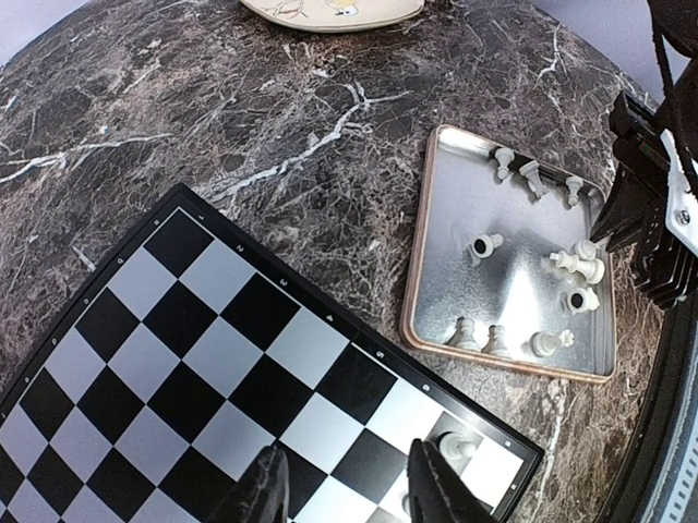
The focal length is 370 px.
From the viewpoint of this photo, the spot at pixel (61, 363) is 0.166 meters away.
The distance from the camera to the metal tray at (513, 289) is 0.237 meters.
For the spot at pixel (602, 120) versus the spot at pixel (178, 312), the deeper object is the spot at pixel (602, 120).
